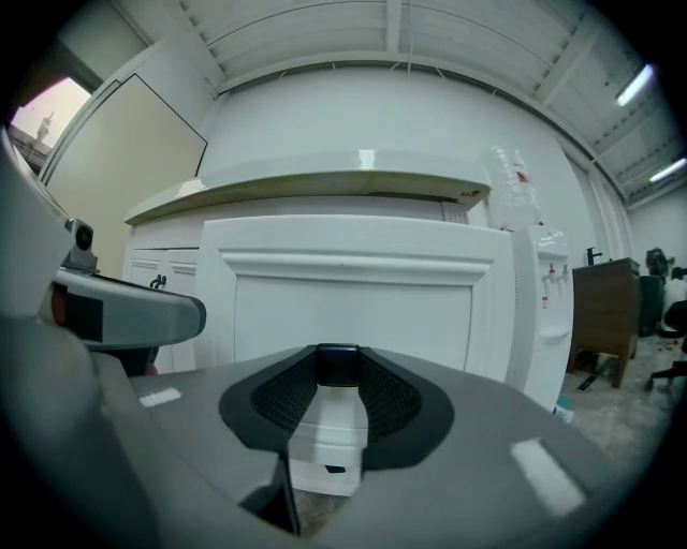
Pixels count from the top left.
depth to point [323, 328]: 123 mm
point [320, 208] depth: 248 mm
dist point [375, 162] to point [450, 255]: 166 mm
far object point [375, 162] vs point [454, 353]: point [375, 162]
